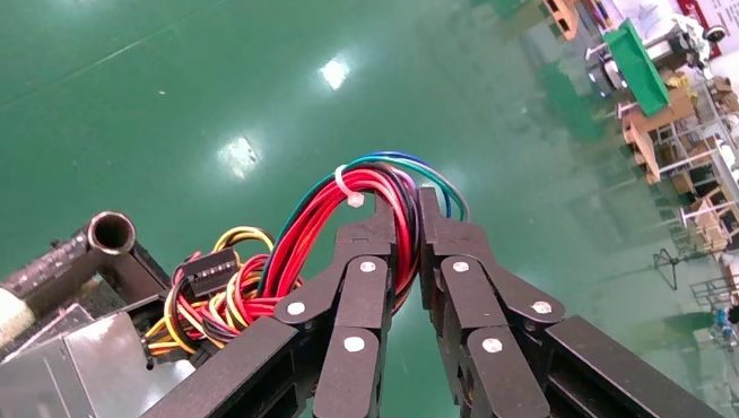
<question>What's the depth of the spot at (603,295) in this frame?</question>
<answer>About 311.6 centimeters from the camera.</answer>
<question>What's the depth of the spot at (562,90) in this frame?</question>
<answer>About 376.6 centimeters from the camera.</answer>
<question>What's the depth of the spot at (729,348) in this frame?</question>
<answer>About 478.0 centimeters from the camera.</answer>
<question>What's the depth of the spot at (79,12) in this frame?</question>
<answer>About 132.4 centimeters from the camera.</answer>
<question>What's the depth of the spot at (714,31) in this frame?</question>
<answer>About 499.0 centimeters from the camera.</answer>
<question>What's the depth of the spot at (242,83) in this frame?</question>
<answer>About 164.0 centimeters from the camera.</answer>
